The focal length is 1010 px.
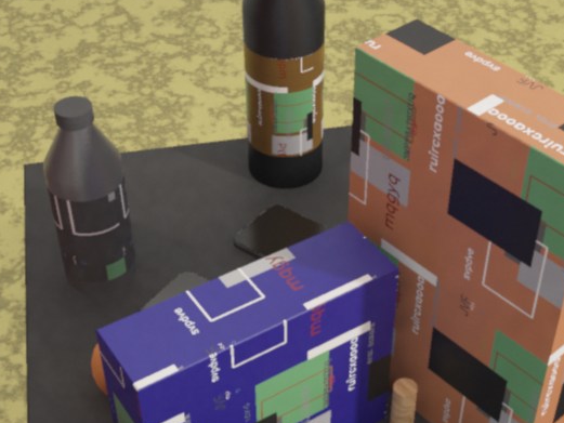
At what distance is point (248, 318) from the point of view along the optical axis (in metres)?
0.651

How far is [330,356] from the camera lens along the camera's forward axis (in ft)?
2.296

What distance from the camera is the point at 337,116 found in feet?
8.184

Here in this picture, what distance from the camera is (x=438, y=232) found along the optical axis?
2.205ft

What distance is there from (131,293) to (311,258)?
0.856 feet

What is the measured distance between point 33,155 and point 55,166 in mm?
1608

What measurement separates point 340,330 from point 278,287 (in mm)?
55

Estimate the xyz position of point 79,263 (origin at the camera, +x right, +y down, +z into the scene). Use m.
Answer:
(-0.174, 0.045, 0.880)

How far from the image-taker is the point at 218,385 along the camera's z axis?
0.647 m

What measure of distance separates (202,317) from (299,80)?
0.346m

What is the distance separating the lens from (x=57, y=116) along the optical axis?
2.639ft

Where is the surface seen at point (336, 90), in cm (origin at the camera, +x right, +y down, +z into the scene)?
(13.8, -31.0, 258.4)

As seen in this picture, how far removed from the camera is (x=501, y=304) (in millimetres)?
654

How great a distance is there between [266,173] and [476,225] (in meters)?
0.396

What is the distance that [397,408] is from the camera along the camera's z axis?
29.42 inches

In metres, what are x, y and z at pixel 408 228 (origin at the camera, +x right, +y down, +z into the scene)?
(0.088, 0.012, 0.697)

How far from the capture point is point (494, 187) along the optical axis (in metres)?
0.611
